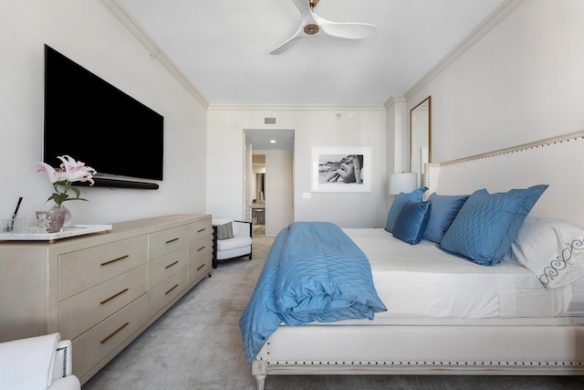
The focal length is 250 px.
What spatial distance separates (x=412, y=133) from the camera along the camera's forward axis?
12.7 ft

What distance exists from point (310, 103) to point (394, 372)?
4039mm

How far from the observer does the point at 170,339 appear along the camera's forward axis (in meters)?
1.83

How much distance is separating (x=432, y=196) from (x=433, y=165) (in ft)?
2.78

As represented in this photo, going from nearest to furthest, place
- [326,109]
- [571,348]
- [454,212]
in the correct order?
1. [571,348]
2. [454,212]
3. [326,109]

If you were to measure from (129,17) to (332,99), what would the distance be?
2.91 m

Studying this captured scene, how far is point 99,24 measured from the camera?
1990 millimetres

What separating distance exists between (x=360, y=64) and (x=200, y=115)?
2681mm

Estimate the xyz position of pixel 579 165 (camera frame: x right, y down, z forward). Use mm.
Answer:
(1735, -176, 1494)

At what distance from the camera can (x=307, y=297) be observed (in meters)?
1.25

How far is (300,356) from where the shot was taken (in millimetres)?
1291

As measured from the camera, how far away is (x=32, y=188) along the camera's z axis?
1493mm

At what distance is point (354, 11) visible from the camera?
219cm

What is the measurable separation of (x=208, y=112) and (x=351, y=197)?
10.1ft

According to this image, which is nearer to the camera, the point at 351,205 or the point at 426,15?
the point at 426,15

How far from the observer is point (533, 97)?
73.7 inches

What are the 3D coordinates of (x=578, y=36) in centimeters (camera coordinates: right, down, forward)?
(182, -101, 157)

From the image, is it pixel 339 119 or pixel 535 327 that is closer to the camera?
pixel 535 327

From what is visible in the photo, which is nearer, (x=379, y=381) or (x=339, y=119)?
(x=379, y=381)

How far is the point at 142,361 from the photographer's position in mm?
1590

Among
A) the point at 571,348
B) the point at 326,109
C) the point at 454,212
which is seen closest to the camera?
the point at 571,348

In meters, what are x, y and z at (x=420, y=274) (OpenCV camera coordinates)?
(0.71, 0.44, 1.37)

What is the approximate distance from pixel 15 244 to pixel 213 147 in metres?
3.65
